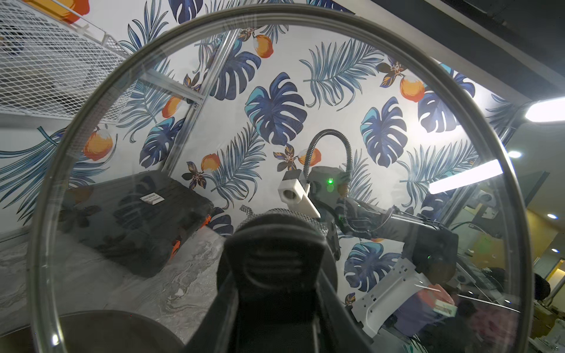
Question: Can you tell how far the surface at (347, 254) is from the camera? [centimetres] Roughly is fine. Say it as you would aloud.
Answer: Sixty-one centimetres.

Question: Can you tell how far the surface at (326, 160) is from the camera? [centimetres] Roughly is fine. Say it as you would aloud.
Answer: Seventy-four centimetres.

Question: Can you tell how far the surface at (502, 137) is from the camera? [centimetres] Roughly is fine. Say it as you would aloud.
Answer: Sixty-four centimetres.

Question: Can you tell how far the surface at (147, 129) is from the camera? [centimetres] Roughly is fine. Say it as you would aloud.
Answer: Sixty-four centimetres.

Question: Can you tell how far the surface at (160, 146) is from the camera? [centimetres] Roughly is fine. Say it as you would aloud.
Answer: Seventy-two centimetres.

